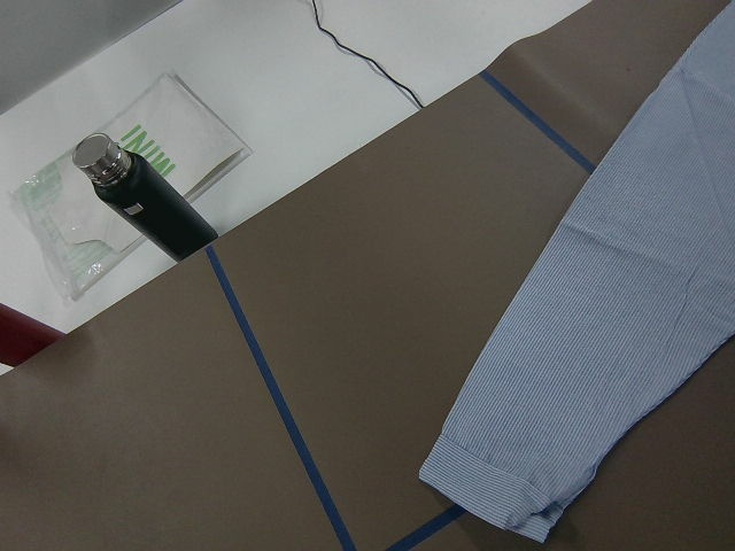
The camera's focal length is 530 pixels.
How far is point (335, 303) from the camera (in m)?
0.570
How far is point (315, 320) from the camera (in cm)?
56.7
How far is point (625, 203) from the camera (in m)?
0.533
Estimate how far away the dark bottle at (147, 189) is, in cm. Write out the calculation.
Physical size ≈ 6.8 cm
Edge pixels: (122, 215), (161, 176)
Size in pixels = √((161 − 122)² + (215 − 176)²) = 55 px
Depth = focal length × physical size ÷ size in pixels = 530 × 6.8 ÷ 55 = 65.5 cm
